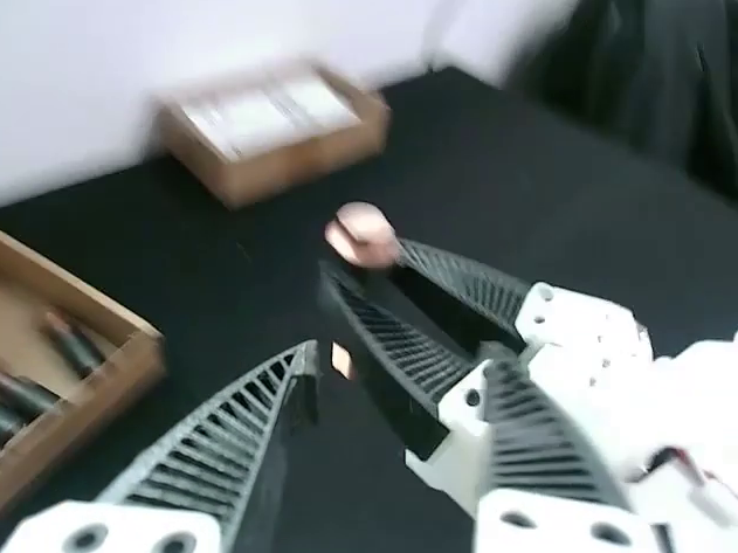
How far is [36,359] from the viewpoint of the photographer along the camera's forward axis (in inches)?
12.29

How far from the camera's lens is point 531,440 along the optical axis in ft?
0.31

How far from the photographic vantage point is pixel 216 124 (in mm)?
453

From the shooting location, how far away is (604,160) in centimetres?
61.5

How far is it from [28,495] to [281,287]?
0.19 metres

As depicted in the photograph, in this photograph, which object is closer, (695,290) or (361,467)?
(361,467)

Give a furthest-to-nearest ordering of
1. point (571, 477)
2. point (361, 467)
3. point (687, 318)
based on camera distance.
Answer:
point (687, 318)
point (361, 467)
point (571, 477)

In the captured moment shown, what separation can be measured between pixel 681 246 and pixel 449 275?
0.44 metres

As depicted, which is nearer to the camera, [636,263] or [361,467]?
[361,467]

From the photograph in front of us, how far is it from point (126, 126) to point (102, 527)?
0.47 m

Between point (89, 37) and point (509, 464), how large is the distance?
447 millimetres

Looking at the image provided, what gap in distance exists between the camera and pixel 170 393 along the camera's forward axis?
1.052ft

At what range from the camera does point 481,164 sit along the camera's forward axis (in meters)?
0.56

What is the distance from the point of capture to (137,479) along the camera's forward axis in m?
0.08

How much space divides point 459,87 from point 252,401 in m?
0.64

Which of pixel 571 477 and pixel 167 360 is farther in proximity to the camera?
pixel 167 360

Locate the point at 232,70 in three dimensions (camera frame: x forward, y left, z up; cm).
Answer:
(51.4, 13.3, 20.1)

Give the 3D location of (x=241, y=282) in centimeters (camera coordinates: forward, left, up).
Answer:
(38.8, 9.4, -0.4)

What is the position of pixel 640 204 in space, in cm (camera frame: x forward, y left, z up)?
(56.7, -28.5, 7.6)

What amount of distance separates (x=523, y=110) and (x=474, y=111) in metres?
0.07

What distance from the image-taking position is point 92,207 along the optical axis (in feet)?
1.34

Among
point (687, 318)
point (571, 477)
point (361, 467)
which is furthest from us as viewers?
point (687, 318)

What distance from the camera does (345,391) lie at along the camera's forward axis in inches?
13.63
